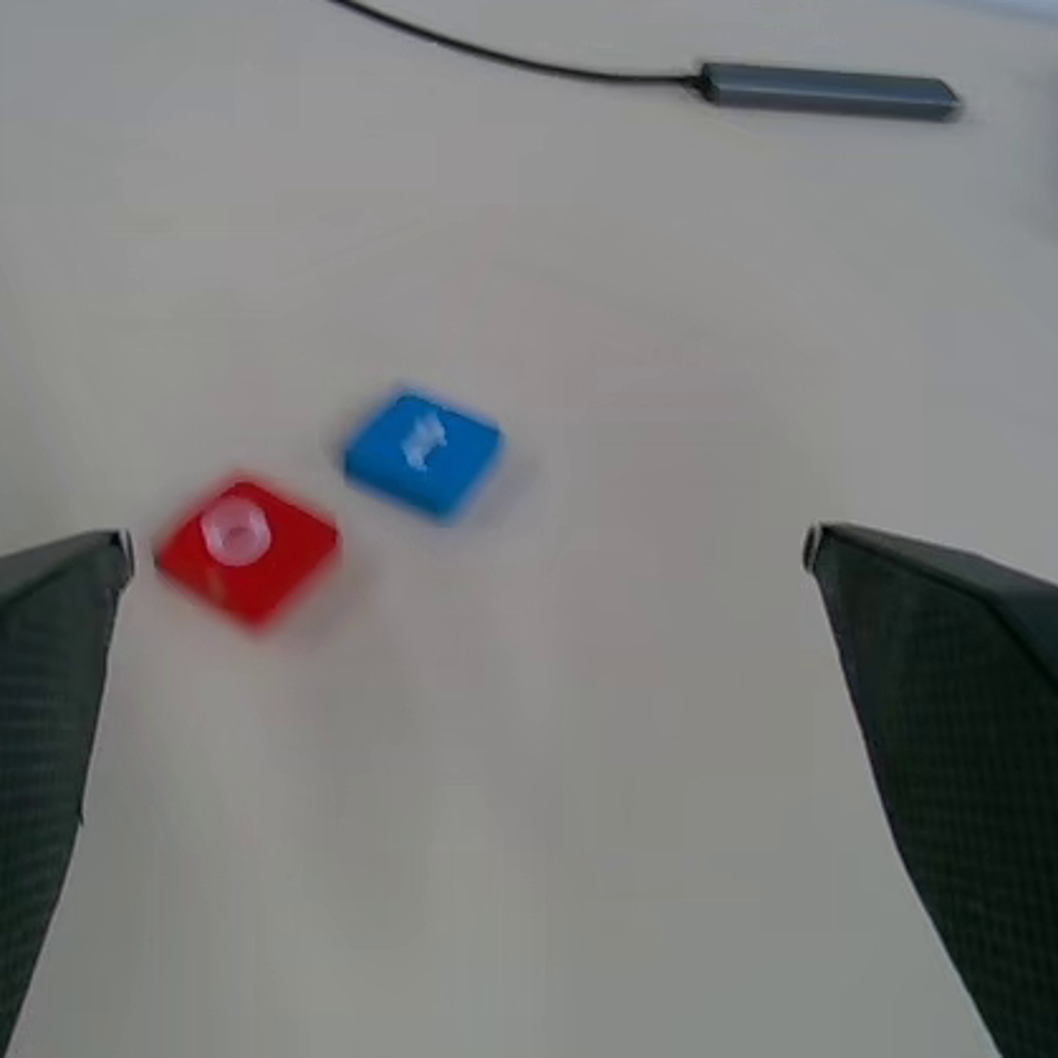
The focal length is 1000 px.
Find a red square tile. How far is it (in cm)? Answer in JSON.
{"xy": [248, 544], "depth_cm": 24.1}
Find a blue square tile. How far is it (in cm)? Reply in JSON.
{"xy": [422, 450], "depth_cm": 26.4}
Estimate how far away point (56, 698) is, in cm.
8.4
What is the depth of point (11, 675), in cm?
7.3
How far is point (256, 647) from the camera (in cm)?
23.0
